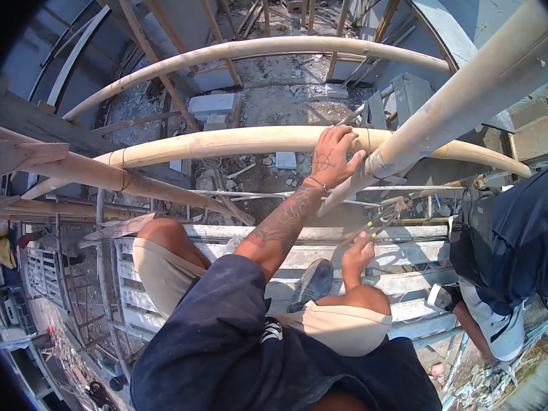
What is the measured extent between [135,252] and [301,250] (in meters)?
0.497

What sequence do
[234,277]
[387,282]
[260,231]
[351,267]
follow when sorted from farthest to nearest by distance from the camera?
1. [387,282]
2. [351,267]
3. [260,231]
4. [234,277]

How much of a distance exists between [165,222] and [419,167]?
6.678ft

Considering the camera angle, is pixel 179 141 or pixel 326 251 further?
pixel 326 251

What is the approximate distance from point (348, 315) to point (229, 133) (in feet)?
1.401

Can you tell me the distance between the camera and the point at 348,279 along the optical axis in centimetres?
44.9

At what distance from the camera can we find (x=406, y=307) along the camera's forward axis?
60.1cm

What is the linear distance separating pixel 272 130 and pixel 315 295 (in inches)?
18.77

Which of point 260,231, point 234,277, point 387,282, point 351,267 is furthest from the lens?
point 387,282

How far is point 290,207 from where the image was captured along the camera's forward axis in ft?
1.244

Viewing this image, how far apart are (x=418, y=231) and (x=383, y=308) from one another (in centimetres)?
53.3

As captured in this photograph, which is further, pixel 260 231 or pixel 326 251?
pixel 326 251

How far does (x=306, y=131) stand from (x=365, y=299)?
371mm

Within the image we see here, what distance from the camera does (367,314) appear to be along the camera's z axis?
23.0cm

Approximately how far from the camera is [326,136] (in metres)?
0.427

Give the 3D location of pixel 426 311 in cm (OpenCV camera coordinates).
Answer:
(58.7, 41.6, 58.6)

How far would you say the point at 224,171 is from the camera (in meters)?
2.746

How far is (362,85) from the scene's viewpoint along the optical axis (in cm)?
261.9

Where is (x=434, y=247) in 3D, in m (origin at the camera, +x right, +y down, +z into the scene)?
(0.608, 0.159, 0.620)

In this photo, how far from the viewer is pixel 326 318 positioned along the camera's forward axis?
271 millimetres

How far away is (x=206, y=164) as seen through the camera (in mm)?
2779

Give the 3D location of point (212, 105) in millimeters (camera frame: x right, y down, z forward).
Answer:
(-741, -1168, 2214)

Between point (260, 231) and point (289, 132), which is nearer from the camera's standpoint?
point (260, 231)
